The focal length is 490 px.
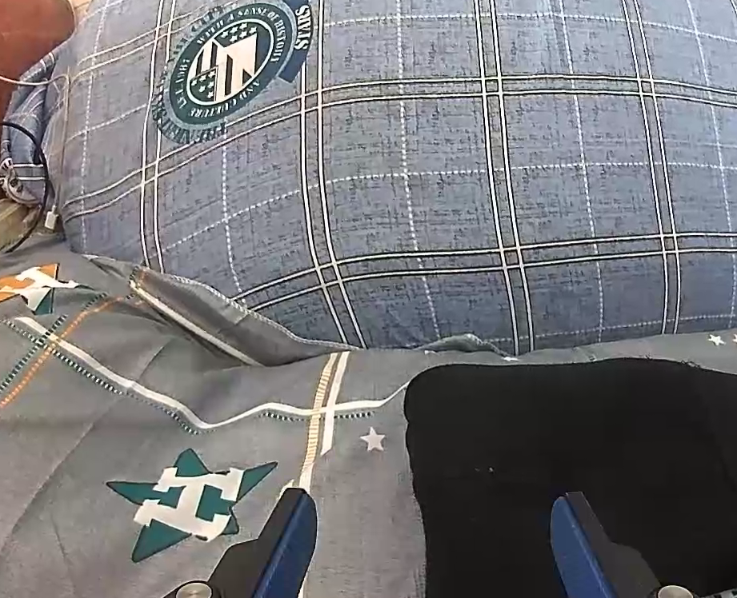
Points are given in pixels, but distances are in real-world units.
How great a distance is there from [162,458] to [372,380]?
0.550 ft

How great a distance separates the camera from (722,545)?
15.2 cm

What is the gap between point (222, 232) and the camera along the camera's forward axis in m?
0.415

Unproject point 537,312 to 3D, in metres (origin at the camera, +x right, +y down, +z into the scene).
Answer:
(0.148, 0.010, 0.417)

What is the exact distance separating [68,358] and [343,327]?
0.231 metres

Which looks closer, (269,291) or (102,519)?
(102,519)

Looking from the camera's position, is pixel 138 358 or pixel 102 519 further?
pixel 138 358

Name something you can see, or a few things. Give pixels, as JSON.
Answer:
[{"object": "pants", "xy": [606, 485]}]

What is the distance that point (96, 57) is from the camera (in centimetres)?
41.8

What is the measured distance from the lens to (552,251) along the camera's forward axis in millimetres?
400

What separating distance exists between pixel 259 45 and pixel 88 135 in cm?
19.0

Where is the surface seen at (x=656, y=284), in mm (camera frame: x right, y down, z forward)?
(263, -22, 399)

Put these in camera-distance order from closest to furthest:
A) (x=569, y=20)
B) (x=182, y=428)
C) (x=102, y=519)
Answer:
(x=102, y=519), (x=182, y=428), (x=569, y=20)

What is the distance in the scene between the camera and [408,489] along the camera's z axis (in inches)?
10.27

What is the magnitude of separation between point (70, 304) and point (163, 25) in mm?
288

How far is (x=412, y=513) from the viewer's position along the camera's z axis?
24.4 cm

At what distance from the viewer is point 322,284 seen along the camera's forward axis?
416 millimetres

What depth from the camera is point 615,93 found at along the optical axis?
38.3cm
